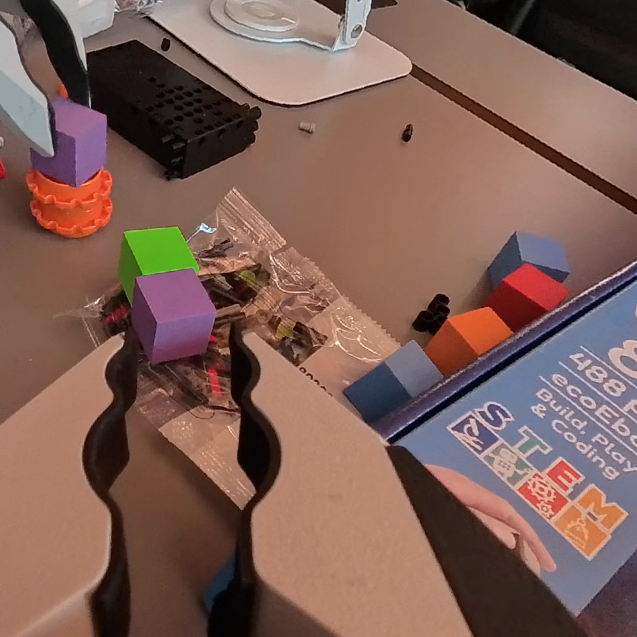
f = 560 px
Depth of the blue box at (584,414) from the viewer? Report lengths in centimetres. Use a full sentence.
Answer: Seen from the camera, the blue box at (584,414) lies at a depth of 20.1 cm.
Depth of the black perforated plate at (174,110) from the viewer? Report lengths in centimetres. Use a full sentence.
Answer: Seen from the camera, the black perforated plate at (174,110) lies at a depth of 32.7 cm.
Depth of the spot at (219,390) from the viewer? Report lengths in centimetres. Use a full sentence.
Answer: Seen from the camera, the spot at (219,390) lies at a depth of 22.3 cm.
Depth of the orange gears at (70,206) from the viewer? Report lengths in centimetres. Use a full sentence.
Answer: Seen from the camera, the orange gears at (70,206) lies at a depth of 24.9 cm.
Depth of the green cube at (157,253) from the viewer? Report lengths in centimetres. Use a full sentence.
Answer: Seen from the camera, the green cube at (157,253) lies at a depth of 22.2 cm.
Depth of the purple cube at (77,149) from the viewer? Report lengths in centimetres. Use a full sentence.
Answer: Seen from the camera, the purple cube at (77,149) lies at a depth of 23.4 cm.
